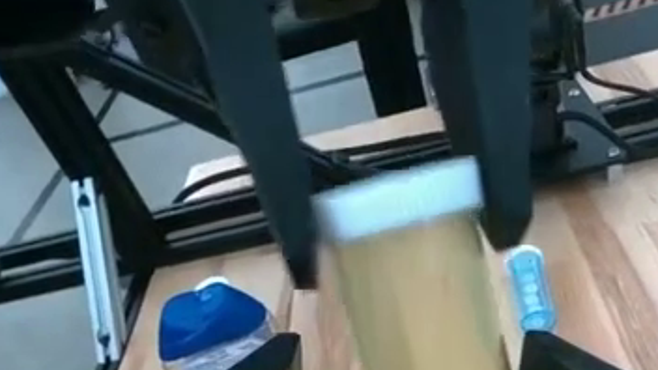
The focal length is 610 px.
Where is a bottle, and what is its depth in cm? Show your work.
Location: (214, 324)
Edge pixels: (162, 360), (252, 297)
Apparent size = sqrt((252 - 162)**2 + (360 - 297)**2) = 110 px
Actual size ~ 6.6 cm
Distance = focal length * actual size / apparent size = 610 * 6.6 / 110 = 36.6 cm
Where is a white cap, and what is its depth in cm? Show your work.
Location: (410, 197)
Edge pixels: (319, 219), (479, 180)
Apparent size = sqrt((479 - 319)**2 + (219 - 180)**2) = 165 px
Actual size ~ 2.6 cm
Distance = focal length * actual size / apparent size = 610 * 2.6 / 165 = 9.6 cm
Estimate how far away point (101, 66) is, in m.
0.447
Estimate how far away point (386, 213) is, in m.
0.092
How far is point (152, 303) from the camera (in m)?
0.534
